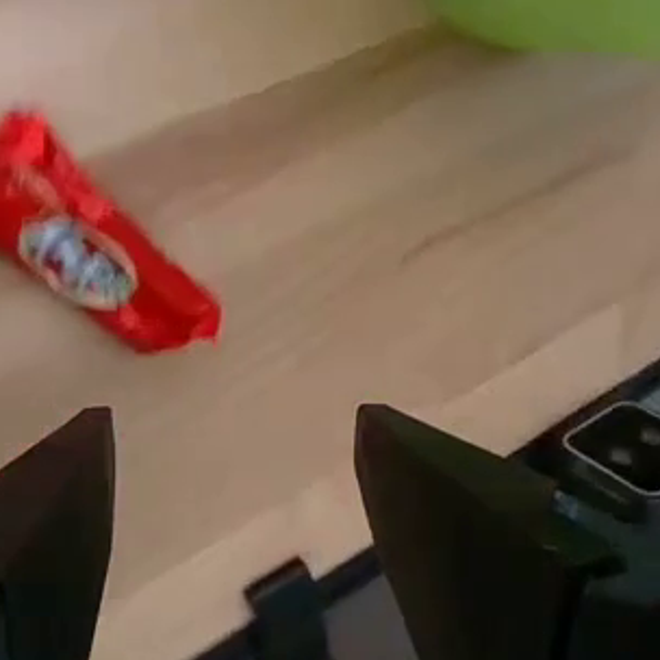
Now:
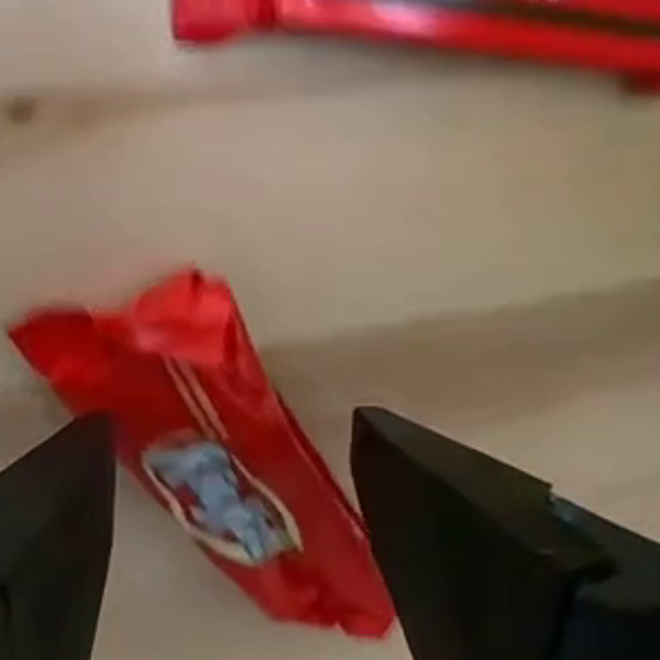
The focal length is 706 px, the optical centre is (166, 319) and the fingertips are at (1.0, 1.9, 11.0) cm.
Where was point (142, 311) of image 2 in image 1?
out of view
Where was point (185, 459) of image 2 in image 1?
[44, 235]
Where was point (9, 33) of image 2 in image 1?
out of view
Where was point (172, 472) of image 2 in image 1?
[39, 250]
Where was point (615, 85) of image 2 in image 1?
out of view
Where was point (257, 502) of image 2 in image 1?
[101, 257]
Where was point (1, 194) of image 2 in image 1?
out of view
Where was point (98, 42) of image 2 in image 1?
out of view
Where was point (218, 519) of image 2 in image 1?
[79, 276]
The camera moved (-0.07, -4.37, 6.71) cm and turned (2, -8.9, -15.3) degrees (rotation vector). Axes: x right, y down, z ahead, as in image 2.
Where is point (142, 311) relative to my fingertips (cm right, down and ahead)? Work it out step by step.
In image 1: out of view, so can't triangulate
Estimated depth ≈ 11.6 cm
Right of the camera = (x - centre x) * depth / focal length = (142 - 166) * 11.6 / 706 = -0.4 cm
Down from the camera = (y - centre y) * depth / focal length = (311 - 319) * 11.6 / 706 = -0.1 cm
Offset = (right, down, depth) - fingertips = (-0.4, -0.1, 11.6) - (1.0, 1.9, 11.0) = (-1.4, -2.0, 0.6) cm
Between the fingers? maybe
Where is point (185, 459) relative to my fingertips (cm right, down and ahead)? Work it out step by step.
In image 1: (44, 235)
Lens distortion: small
With the camera's turn undone = (44, 235) rotated by (-2, 8.9, 15.3) degrees = (177, 246)
Parallax in y = 246 - 459 = -213 px
Pixels from centre = 246 - 319 = -73 px
Depth = (focal length * move down - pixels from centre * move ahead) / parallax = (706 * (-4.37) - (-73) * 6.71) / (-213) = (-3085.22 - (-489.83)) / (-213) = -2595.39 / (-213) = 12.2 cm
Right of the camera = (x - centre x) * depth / focal length = (185 - 166) * 12.2 / 706 = 0.3 cm
Down from the camera = (y - centre y) * depth / focal length = (459 - 319) * 12.2 / 706 = 2.4 cm
Offset = (right, down, depth) - fingertips = (0.3, 2.4, 12.2) - (1.0, 1.9, 11.0) = (-0.7, 0.5, 1.2) cm
Between the fingers? maybe
